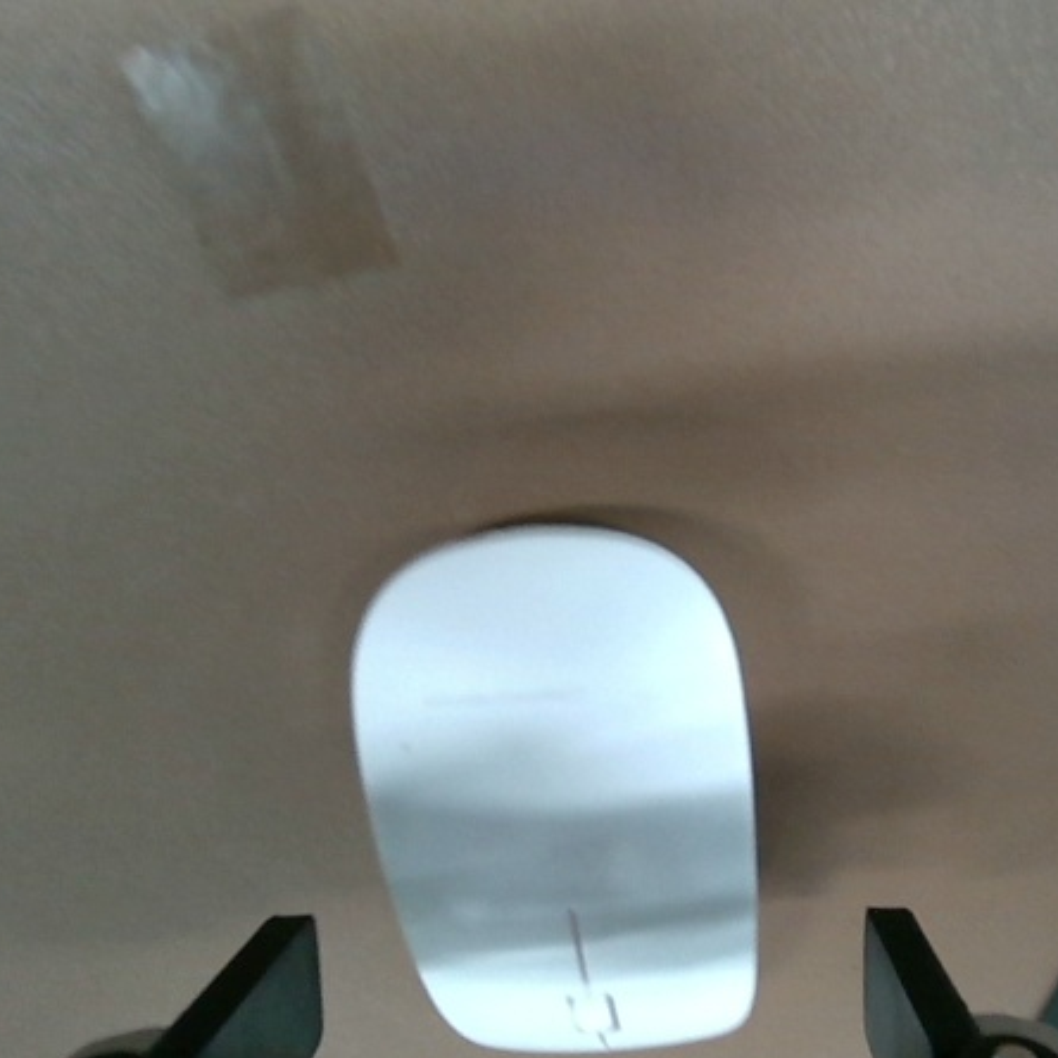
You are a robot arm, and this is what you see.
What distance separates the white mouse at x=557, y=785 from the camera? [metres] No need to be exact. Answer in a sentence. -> From where the picture was taken, the white mouse at x=557, y=785 is about 0.14 metres away.
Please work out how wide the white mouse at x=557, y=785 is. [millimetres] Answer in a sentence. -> The white mouse at x=557, y=785 is approximately 59 millimetres in width.
